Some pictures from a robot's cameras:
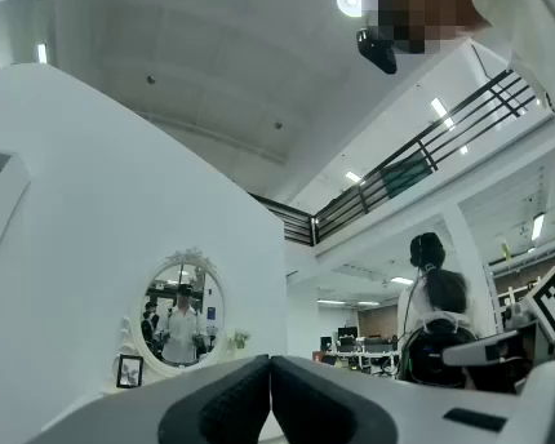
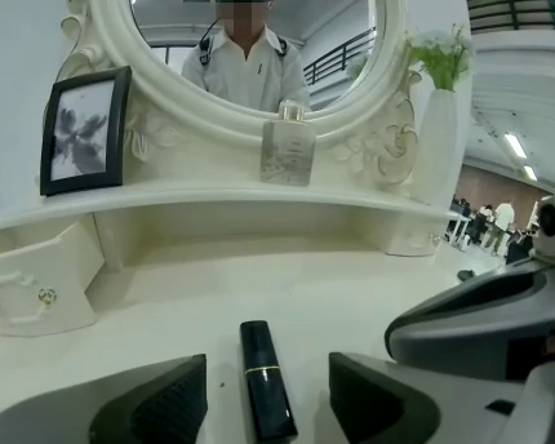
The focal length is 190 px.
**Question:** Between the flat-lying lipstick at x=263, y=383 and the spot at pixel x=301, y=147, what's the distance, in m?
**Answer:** 0.23 m

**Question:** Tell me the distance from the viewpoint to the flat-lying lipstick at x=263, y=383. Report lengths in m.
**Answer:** 0.08 m

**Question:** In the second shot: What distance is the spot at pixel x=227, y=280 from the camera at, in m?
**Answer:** 0.20 m

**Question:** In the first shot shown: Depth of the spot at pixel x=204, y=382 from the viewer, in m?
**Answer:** 0.06 m

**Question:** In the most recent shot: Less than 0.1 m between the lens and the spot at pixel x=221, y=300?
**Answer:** no

